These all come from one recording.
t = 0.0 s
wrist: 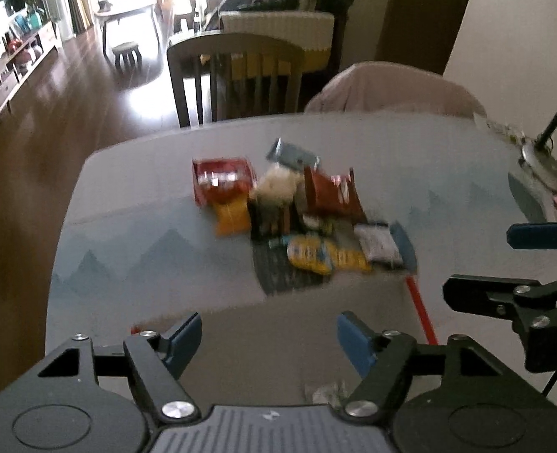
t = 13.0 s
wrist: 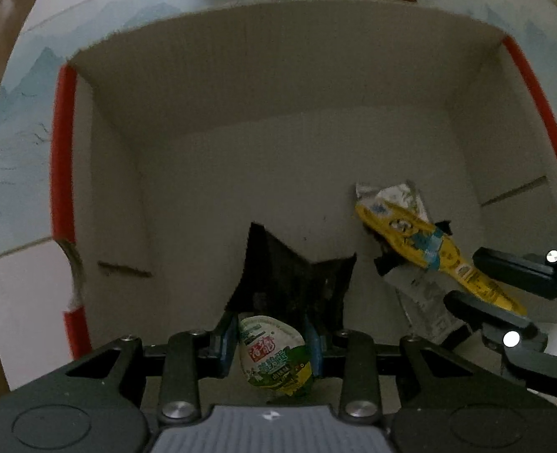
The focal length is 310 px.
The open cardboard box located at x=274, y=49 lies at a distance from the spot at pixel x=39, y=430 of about 18.9 cm.
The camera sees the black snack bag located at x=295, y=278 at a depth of 17.1 cm.
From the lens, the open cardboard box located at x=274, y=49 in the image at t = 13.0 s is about 15.6 cm away.
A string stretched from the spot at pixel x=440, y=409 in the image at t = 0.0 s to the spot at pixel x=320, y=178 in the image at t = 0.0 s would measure 41.7 cm.
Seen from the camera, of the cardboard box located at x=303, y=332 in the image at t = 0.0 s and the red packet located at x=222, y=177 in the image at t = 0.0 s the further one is the red packet.
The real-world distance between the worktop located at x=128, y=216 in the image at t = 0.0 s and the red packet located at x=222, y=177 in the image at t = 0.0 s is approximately 16.0 cm.
